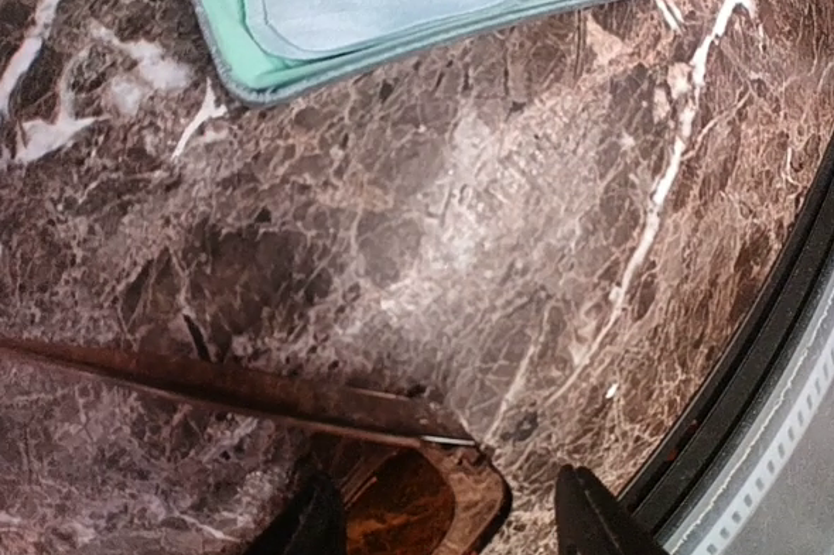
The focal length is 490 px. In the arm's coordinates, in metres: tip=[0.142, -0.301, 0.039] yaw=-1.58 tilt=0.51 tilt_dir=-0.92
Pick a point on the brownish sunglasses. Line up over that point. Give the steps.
Brownish sunglasses: at (410, 516)
Where the gripper would land: (407, 435)
Error right in the image: about 0.000 m
Error up in the image: about -0.028 m
Image right, in the arm's axes = (cos(yaw), sin(yaw)) = (cos(-1.58), sin(-1.58)) = (-0.009, -1.000)
Image up, in the arm's axes = (-sin(yaw), cos(yaw)) = (1.000, -0.009)
Move = error right * image right + error up * image up = 0.000 * (-0.009, -1.000) + (-0.028) * (1.000, -0.009) = (-0.028, 0.000) m
Target = tip + move = (0.142, -0.301) + (-0.028, 0.000) = (0.114, -0.301) m
Length of the move = sqrt((-0.028)^2 + 0.000^2) = 0.028 m
Lined up already (within 0.02 m)? 0.028 >= 0.02, so no
